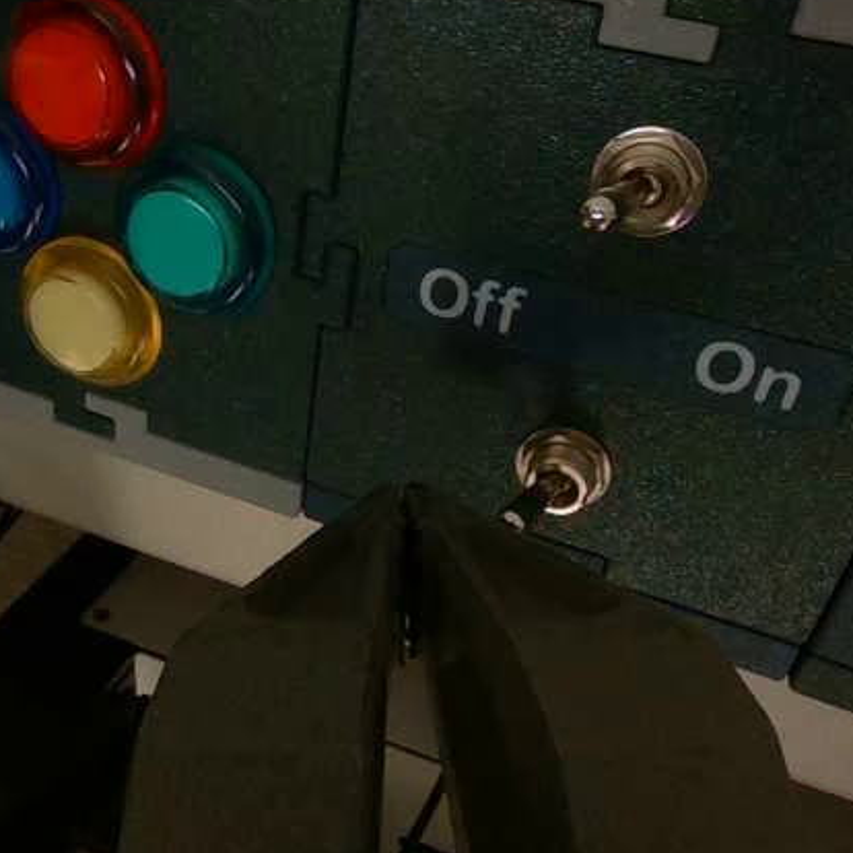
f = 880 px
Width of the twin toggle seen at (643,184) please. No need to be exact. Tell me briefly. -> The twin toggle seen at (643,184): about 18 millimeters.
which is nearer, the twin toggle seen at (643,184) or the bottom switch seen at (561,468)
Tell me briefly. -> Going with the twin toggle.
